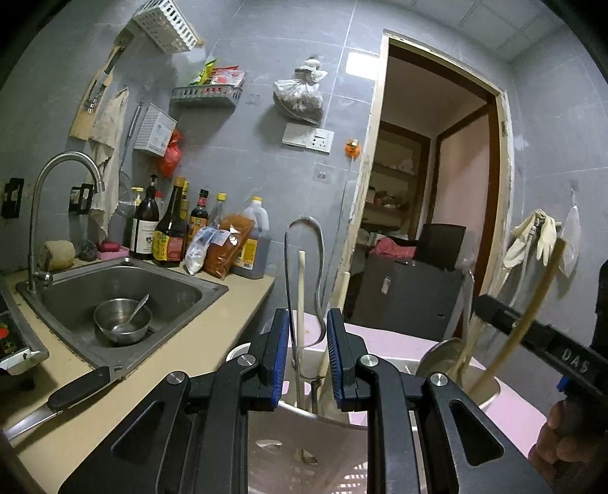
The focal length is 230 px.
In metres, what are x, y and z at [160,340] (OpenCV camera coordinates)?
(-0.201, 0.117, 0.261)

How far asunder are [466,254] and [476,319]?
1.325 m

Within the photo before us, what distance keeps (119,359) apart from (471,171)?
185.6 centimetres

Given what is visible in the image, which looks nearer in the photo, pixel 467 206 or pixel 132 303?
pixel 132 303

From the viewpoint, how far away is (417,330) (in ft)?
3.955

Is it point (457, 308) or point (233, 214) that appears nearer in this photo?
point (233, 214)

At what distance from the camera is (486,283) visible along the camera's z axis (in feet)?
2.696

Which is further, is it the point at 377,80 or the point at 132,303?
the point at 377,80

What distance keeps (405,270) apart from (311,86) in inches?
38.67

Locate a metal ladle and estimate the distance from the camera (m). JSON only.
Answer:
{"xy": [437, 361], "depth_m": 0.126}

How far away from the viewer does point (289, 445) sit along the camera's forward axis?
3.52 inches

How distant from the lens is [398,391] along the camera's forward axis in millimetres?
62

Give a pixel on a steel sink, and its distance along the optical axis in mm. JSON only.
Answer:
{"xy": [182, 281], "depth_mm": 535}

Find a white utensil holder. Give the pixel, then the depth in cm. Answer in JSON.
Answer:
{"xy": [300, 429], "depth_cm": 8.6}

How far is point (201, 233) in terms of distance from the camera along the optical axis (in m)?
0.638

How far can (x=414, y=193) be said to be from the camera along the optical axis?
195.1 centimetres

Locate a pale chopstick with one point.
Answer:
[301, 288]

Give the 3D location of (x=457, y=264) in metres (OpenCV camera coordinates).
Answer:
(0.934, 0.053, 1.216)

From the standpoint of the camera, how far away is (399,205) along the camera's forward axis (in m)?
2.020

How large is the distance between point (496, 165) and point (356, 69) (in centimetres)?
81.1

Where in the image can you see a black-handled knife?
(76, 387)

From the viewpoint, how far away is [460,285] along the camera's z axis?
3.879 ft

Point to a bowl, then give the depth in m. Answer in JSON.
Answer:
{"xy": [122, 319], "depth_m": 0.456}
